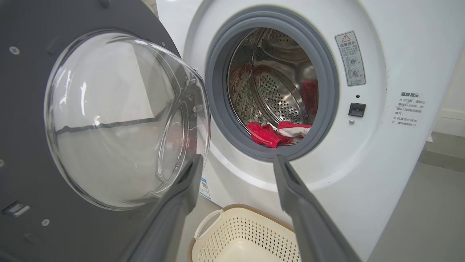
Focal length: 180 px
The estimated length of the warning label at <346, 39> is eight centimetres.
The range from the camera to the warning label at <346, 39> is twenty-seven centimetres.
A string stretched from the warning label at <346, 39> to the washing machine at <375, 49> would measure four centimetres.
